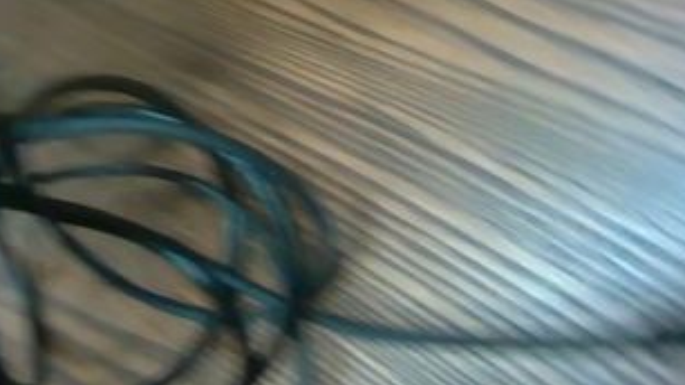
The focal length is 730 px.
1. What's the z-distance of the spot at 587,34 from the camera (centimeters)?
18.4
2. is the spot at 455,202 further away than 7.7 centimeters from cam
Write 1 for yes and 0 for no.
1
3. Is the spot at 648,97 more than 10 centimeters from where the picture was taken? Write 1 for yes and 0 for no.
1
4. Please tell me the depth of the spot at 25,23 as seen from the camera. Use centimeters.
27.4
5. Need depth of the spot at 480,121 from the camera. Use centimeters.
19.2
